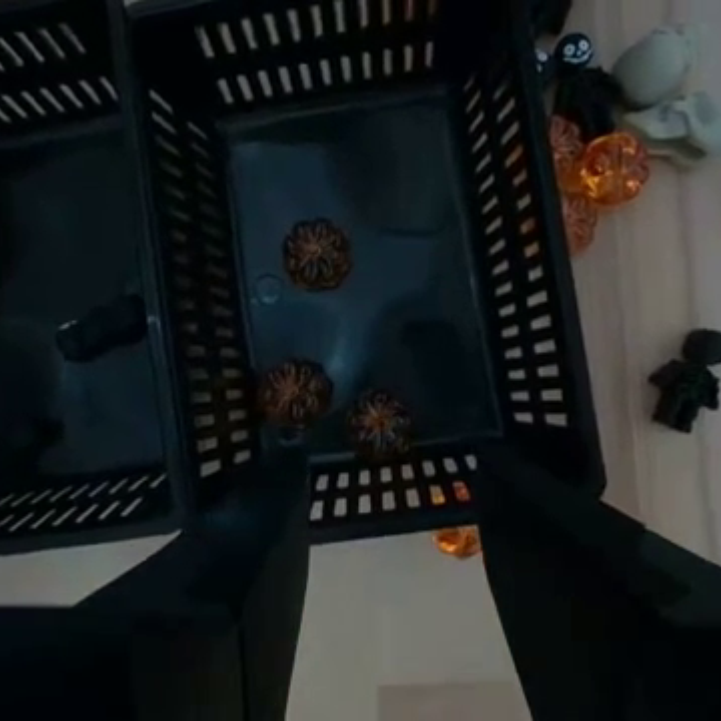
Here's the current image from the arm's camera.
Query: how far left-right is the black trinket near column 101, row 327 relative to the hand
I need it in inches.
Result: The TCP must translate sideways to align with the black trinket near column 101, row 327, by 3.6 in to the left.
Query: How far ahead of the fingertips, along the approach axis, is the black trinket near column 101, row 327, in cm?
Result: Only counting the approach direction, the black trinket near column 101, row 327 is forward of the fingertip plane by 12.6 cm.
